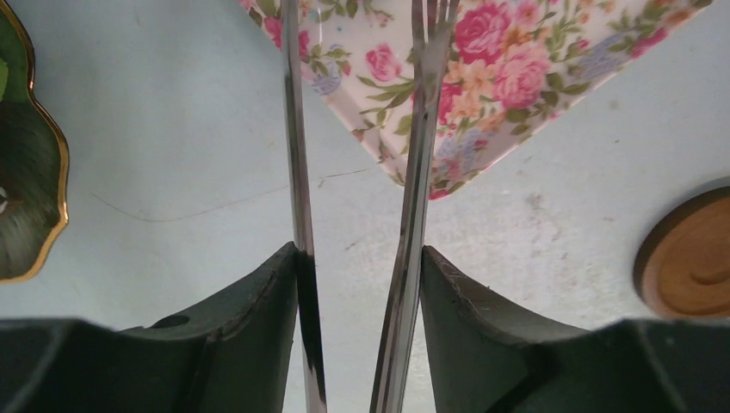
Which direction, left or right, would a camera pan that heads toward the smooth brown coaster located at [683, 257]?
right

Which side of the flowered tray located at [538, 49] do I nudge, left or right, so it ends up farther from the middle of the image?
left

